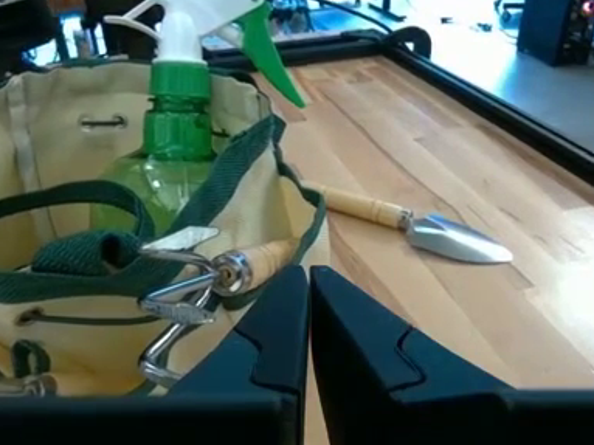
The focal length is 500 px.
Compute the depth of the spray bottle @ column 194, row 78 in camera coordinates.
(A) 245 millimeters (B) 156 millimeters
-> (A) 245 millimeters
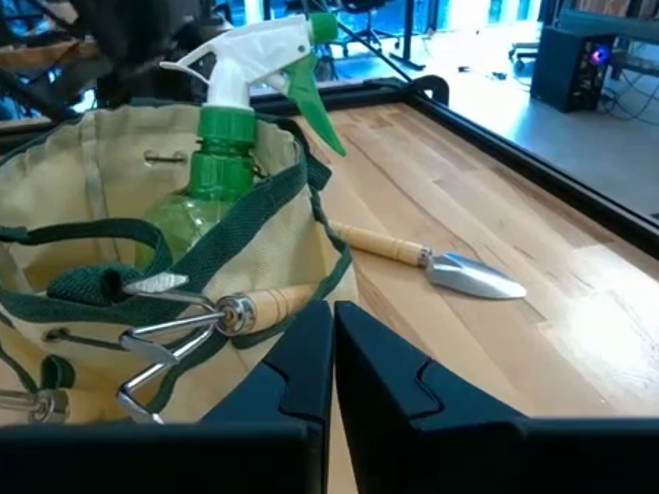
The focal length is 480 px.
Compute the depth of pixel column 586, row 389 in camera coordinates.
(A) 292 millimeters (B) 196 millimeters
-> (A) 292 millimeters
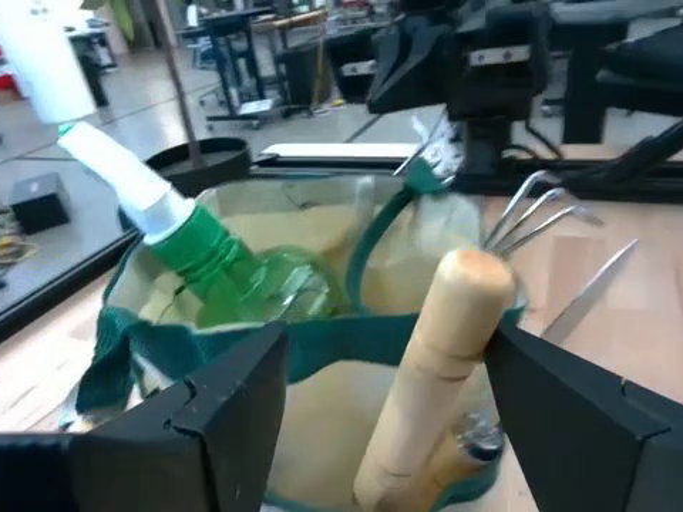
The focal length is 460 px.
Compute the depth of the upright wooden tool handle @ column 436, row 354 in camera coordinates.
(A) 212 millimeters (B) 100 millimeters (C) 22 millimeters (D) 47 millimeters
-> (B) 100 millimeters
